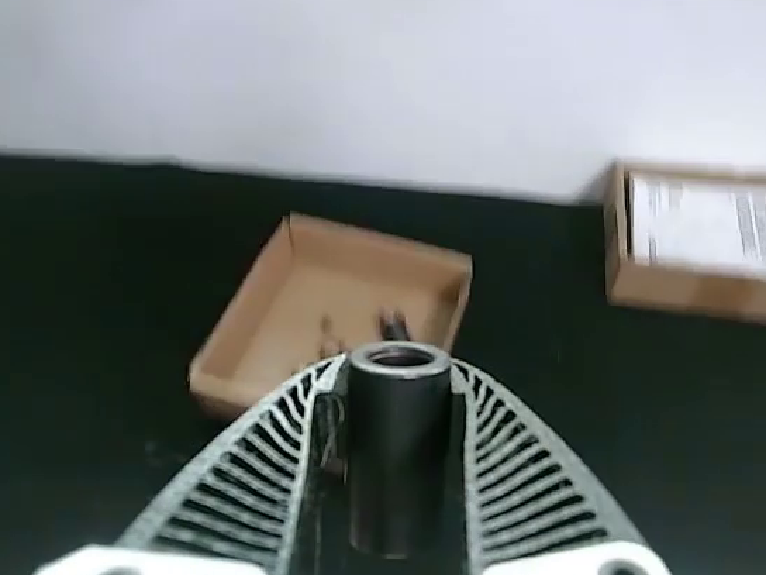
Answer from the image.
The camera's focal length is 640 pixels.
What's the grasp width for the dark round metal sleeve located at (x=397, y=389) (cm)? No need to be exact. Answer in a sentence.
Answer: For the dark round metal sleeve located at (x=397, y=389), the width is 2 centimeters.
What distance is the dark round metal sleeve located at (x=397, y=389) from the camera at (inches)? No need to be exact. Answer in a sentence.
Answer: Looking through the camera, the dark round metal sleeve located at (x=397, y=389) is about 5 inches away.
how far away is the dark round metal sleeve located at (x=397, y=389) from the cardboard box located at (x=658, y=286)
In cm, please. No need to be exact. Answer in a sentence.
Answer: Going straight from the cardboard box located at (x=658, y=286) to the dark round metal sleeve located at (x=397, y=389) covers 43 centimeters.
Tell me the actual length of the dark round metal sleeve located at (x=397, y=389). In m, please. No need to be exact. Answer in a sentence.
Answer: At its longest, the dark round metal sleeve located at (x=397, y=389) measures roughly 0.04 meters.
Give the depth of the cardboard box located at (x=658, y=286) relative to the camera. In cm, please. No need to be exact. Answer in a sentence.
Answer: The z-distance from the camera to the cardboard box located at (x=658, y=286) is 50 centimeters.
